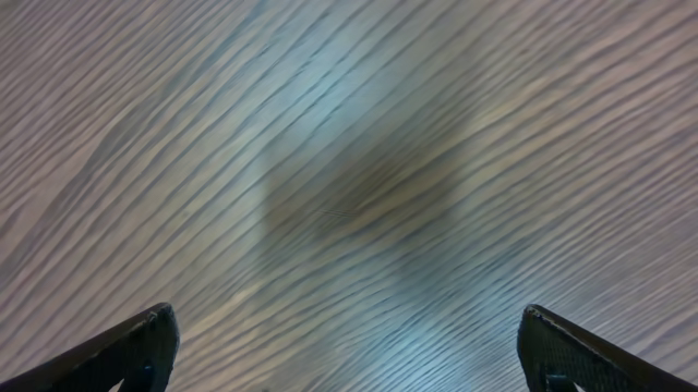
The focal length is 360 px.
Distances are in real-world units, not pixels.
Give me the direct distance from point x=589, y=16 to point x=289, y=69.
approx. 0.158 m
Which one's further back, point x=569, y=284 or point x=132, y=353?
point x=569, y=284
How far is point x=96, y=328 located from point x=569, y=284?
approx. 0.288 m
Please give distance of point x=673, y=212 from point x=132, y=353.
approx. 0.260 m
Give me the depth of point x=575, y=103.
approx. 0.188 m
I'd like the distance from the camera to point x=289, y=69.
approx. 0.189 m
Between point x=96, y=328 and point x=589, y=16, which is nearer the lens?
point x=589, y=16
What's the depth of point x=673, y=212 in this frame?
approx. 0.196 m
